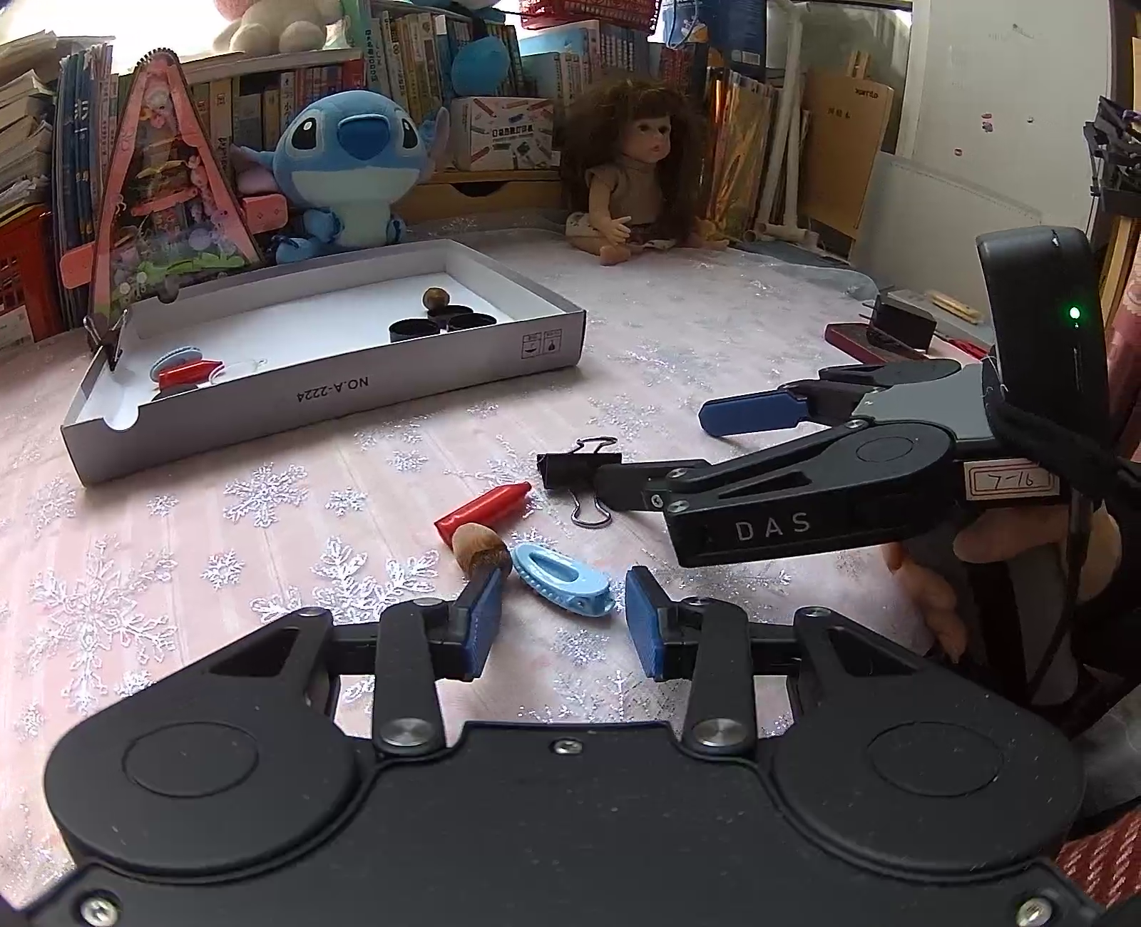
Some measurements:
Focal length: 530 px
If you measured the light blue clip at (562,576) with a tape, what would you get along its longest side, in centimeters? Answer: Around 4 cm, longest side.
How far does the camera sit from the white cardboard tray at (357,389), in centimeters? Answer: 25 cm.
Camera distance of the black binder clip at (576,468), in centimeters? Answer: Depth: 22 cm.
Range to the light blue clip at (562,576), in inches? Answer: Somewhere near 7 in.
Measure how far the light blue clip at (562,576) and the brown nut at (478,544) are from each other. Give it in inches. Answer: 1 in or so.
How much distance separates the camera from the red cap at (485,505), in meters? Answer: It's 0.20 m away.
